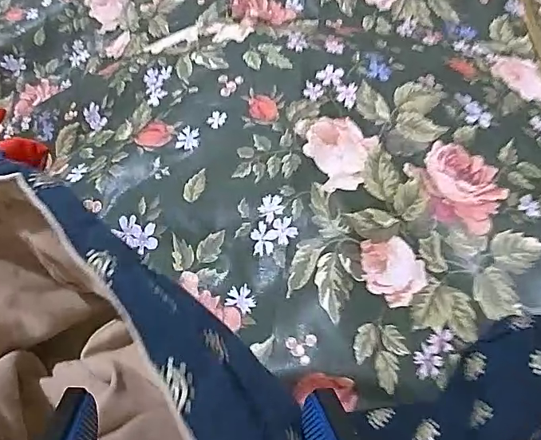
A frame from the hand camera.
> what is distance of the floral bedspread @ (330,73) to the camera
approximately 0.28 m
> In terms of distance to the camera, which is greater: pixel (507,152) or pixel (381,324)?
pixel (507,152)
> Can you tell how far pixel (535,263) is from the camera?
approximately 0.21 m
> I'd like the distance from the camera to pixel (338,366).
approximately 0.20 m
> What depth would a depth sensor at the camera report for pixel (290,172)?
approximately 0.24 m
